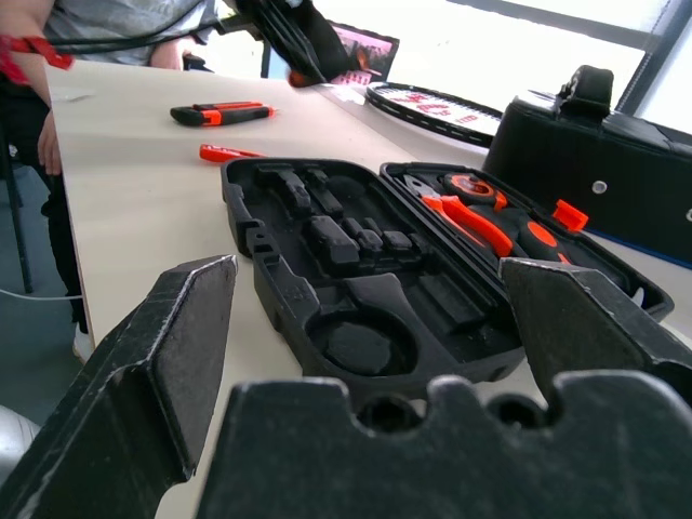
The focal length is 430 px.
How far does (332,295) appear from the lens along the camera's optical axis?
238 mm

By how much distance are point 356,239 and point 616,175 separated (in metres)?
0.265

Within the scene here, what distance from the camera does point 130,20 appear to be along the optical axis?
36.88 inches

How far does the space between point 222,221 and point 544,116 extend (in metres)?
0.310

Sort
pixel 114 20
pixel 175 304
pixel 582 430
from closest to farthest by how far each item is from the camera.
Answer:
pixel 582 430 < pixel 175 304 < pixel 114 20

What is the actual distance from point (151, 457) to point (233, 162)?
0.293m

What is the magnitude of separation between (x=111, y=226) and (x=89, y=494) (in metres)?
0.257

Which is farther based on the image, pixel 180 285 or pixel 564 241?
pixel 564 241

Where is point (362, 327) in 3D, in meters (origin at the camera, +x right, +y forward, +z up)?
(0.012, 0.226, -0.037)

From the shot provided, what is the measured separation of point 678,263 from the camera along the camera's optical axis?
1.280ft

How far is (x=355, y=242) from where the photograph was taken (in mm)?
281

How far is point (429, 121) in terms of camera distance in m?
0.548

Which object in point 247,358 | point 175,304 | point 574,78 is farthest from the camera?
point 574,78

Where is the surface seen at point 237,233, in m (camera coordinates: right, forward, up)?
(-0.066, 0.273, 0.016)

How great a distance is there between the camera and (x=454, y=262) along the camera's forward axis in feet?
0.901

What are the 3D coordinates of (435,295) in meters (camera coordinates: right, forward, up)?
(0.057, 0.256, -0.023)

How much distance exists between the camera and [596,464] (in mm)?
43

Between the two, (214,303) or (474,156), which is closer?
(214,303)

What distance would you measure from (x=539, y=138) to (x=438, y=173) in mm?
98

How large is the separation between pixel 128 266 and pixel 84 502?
0.216 m

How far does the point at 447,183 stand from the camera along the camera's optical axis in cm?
39.8

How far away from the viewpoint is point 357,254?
10.71 inches

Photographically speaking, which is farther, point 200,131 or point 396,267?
point 200,131
